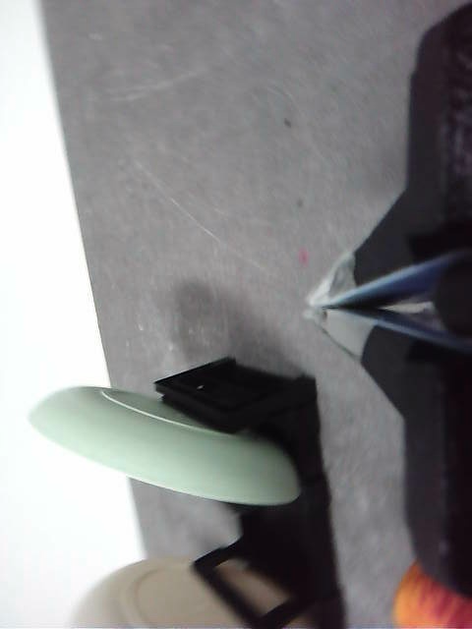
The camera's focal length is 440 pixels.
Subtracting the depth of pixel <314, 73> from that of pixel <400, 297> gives -173 millimetres.
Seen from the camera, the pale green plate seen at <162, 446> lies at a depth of 253 millimetres.
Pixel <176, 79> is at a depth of 391 millimetres.
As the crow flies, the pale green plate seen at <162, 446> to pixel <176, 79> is 311 millimetres.
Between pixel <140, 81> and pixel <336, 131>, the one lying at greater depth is pixel <140, 81>.
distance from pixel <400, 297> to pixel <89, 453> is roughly 213 millimetres
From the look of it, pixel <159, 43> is 402 millimetres from the camera.
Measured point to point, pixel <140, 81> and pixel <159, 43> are 54 millimetres apart.
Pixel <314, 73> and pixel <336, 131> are 38 millimetres apart.
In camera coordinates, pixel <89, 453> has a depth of 250 millimetres.
